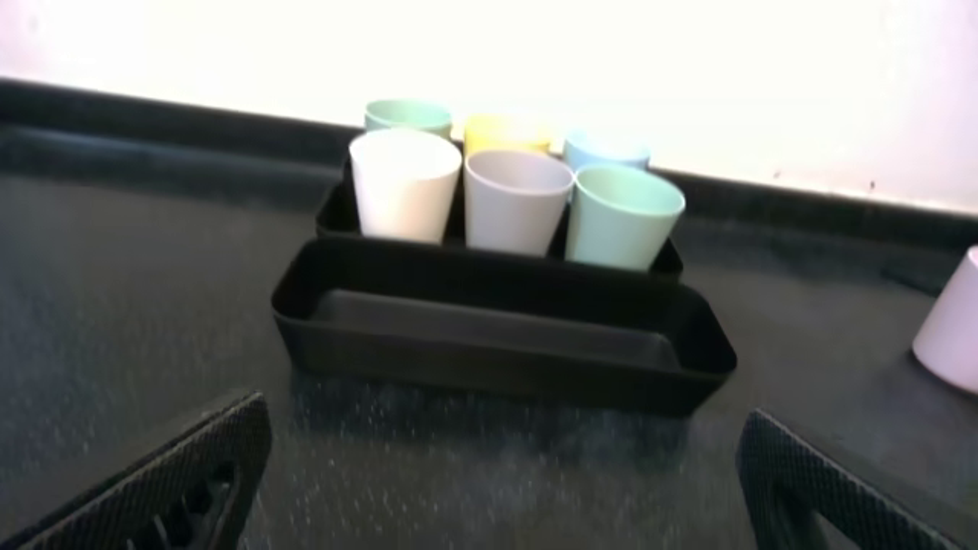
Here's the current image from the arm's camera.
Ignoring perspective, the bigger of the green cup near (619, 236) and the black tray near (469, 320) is the black tray.
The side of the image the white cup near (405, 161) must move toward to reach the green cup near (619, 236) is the right.
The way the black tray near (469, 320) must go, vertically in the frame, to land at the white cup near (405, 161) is up.
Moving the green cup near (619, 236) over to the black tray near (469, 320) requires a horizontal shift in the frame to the left.
